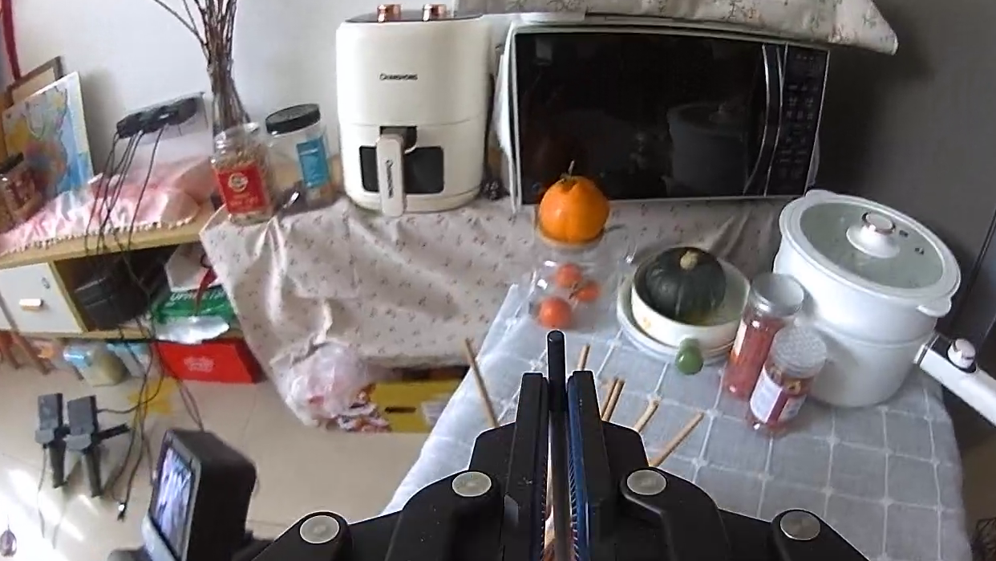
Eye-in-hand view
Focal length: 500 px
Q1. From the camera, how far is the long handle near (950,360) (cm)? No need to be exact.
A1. 42 cm

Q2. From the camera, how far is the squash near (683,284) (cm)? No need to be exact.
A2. 57 cm

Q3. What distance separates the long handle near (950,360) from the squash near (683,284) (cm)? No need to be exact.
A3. 34 cm

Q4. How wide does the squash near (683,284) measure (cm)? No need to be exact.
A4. 10 cm

